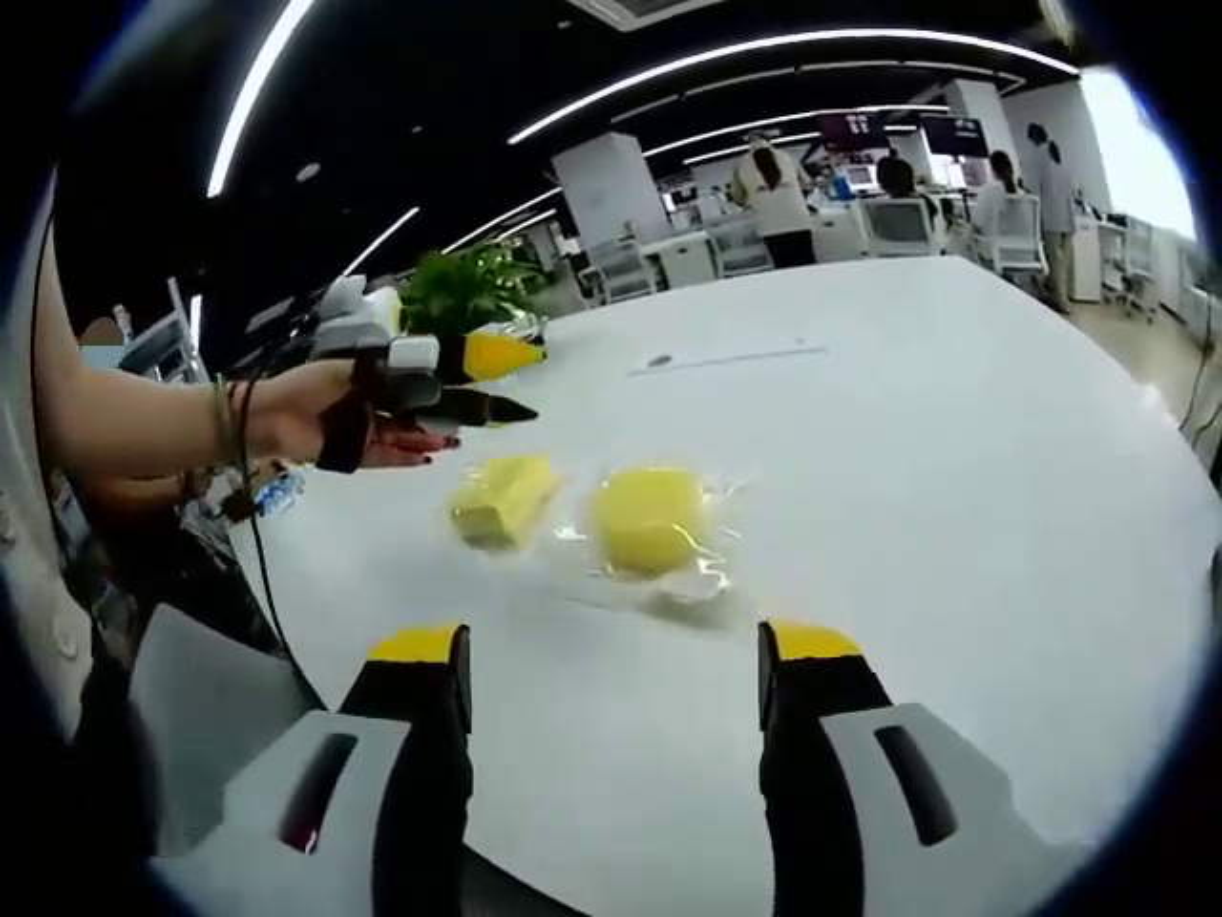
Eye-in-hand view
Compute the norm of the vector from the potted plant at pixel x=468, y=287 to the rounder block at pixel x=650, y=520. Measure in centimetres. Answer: About 69.4 cm, straight-line.
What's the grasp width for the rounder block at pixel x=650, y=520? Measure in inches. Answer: About 3.1 in, judging by the image.
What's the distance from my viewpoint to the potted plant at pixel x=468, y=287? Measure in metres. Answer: The depth is 0.739 m.
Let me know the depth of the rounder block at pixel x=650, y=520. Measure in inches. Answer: Estimated at 10.0 in.
